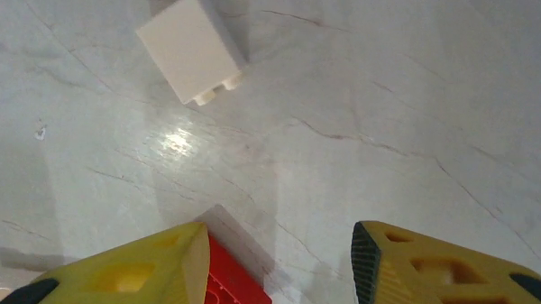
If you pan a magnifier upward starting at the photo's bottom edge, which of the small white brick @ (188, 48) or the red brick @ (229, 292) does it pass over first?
The red brick
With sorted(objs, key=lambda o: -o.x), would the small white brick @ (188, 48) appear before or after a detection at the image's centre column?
After
